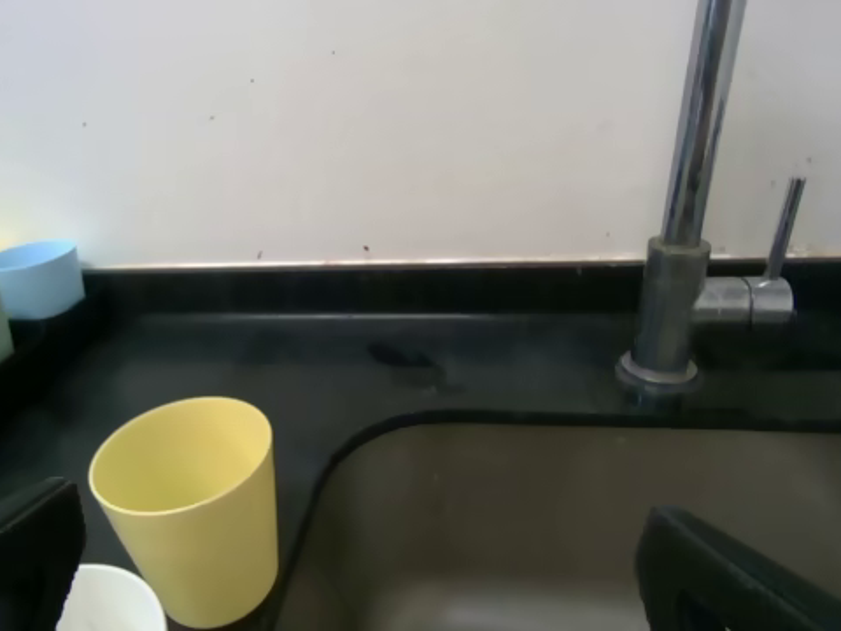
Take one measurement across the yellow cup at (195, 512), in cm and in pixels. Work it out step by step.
Actual size ~ 6.5 cm
Opposite edges: (107, 516), (273, 509)
Size in the image = sqrt((273 - 107)**2 + (516 - 509)**2) = 166 px
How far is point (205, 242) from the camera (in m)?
0.523
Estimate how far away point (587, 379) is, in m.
0.391
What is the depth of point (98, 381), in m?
0.457
